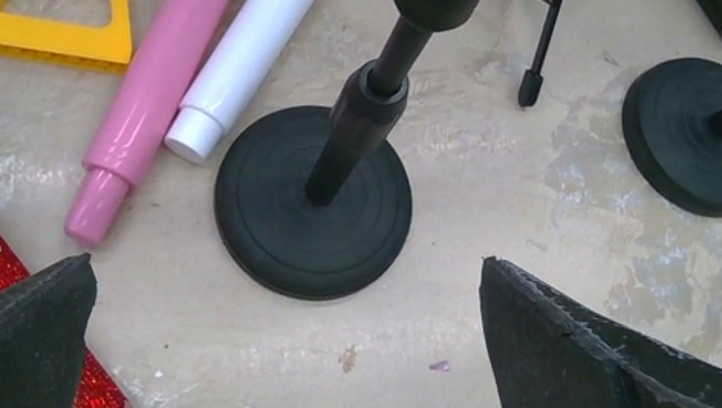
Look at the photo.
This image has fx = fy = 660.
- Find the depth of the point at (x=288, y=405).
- 33.6 cm
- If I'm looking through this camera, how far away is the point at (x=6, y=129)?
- 34.0 cm
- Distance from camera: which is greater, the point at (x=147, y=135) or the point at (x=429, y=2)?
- The point at (x=147, y=135)
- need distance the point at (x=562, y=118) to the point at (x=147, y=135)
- 25.7 cm
